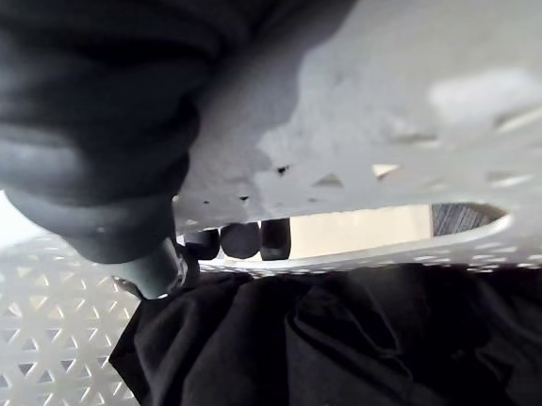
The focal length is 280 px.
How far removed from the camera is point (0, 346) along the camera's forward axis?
0.131m

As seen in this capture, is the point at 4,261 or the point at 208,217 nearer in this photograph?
the point at 208,217

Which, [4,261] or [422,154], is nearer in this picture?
[422,154]

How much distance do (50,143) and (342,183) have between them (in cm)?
6.2

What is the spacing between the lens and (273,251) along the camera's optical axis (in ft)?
0.448

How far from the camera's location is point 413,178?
71 mm

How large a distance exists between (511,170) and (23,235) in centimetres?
17.7

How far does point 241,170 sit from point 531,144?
0.200 ft

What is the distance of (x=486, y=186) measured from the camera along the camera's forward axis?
0.240 ft

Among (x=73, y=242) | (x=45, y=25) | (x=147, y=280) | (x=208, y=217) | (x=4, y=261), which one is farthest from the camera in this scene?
(x=4, y=261)

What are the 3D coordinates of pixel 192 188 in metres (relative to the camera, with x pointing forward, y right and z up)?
(0.085, -0.024, 0.004)

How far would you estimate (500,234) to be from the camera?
0.112 m

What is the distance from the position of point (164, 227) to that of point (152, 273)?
0.065ft

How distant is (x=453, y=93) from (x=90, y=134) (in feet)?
0.188

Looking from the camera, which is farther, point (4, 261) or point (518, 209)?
point (4, 261)

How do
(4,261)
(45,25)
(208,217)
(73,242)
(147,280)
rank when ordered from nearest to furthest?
(45,25)
(73,242)
(147,280)
(208,217)
(4,261)

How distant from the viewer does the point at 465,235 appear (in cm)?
12.6

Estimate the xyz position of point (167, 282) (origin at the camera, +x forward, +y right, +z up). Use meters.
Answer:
(0.088, -0.033, -0.025)

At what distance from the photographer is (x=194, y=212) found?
102mm

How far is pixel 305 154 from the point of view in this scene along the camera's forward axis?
6.6 cm

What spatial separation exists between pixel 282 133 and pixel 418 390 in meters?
0.146

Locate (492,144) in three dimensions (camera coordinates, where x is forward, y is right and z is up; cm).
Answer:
(5.8, 4.3, 1.1)

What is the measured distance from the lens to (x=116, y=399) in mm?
162
